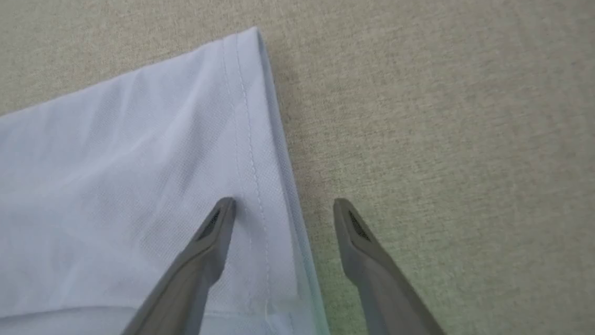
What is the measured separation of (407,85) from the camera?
0.396 ft

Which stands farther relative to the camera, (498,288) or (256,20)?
(256,20)

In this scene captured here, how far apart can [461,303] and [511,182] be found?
2.11 inches

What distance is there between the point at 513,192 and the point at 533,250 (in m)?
0.024

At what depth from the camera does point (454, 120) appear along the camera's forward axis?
4.55 inches

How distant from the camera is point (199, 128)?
117mm

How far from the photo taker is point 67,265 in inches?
4.60

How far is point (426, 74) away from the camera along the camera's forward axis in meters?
0.121

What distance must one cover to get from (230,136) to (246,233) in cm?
4.3

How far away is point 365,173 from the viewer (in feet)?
0.377

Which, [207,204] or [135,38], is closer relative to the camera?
[207,204]

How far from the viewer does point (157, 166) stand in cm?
11.6

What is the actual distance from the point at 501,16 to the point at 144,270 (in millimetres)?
204

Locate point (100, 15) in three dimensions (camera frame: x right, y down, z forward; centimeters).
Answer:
(-12.5, -9.7, 15.5)

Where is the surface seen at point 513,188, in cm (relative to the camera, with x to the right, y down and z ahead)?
(8.9, 0.8, 10.8)

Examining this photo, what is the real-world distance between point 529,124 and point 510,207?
0.037 meters

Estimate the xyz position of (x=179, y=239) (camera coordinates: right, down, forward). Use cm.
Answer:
(-5.2, 3.2, 11.1)

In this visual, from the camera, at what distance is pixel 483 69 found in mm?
119

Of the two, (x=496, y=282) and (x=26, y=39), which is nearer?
(x=496, y=282)

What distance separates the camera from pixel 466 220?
0.355 feet

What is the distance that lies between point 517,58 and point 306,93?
0.316ft
